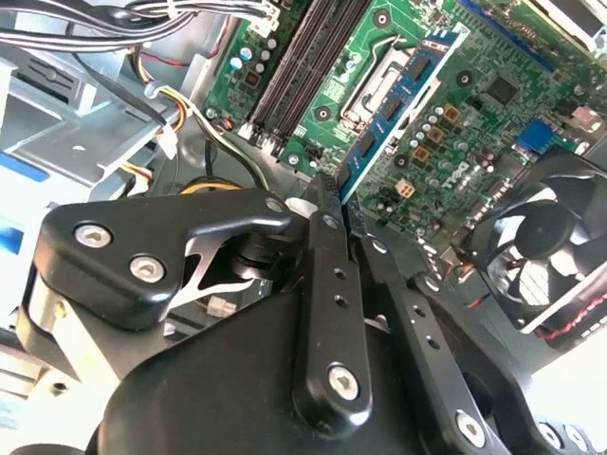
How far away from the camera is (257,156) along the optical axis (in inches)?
12.22

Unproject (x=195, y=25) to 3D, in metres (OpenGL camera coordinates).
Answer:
(-0.076, 0.143, -0.268)

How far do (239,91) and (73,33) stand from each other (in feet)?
0.362

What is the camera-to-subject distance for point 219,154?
0.313m

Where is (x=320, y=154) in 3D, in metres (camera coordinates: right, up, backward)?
(0.014, 0.056, -0.301)

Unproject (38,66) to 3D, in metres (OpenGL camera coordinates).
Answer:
(-0.192, 0.115, -0.271)

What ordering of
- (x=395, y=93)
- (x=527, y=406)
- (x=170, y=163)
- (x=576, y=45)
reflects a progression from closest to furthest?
(x=527, y=406), (x=395, y=93), (x=576, y=45), (x=170, y=163)

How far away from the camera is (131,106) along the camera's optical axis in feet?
0.759

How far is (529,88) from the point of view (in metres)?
0.275

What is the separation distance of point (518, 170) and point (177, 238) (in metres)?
0.301

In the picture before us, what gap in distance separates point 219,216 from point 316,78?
0.199 meters

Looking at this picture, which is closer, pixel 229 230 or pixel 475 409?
pixel 475 409

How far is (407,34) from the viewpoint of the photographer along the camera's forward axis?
25.7 cm

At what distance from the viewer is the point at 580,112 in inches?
10.22

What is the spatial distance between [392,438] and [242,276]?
0.062 meters

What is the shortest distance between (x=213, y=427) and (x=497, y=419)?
2.78 inches

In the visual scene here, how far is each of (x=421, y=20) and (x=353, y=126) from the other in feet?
0.275

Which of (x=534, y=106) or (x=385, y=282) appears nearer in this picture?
(x=385, y=282)

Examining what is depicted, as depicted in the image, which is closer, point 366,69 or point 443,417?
point 443,417

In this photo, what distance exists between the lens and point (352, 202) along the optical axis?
0.512ft

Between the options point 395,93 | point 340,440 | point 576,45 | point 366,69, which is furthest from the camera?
point 366,69

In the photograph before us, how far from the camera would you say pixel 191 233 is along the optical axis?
0.089m

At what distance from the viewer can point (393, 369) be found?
8.2 centimetres
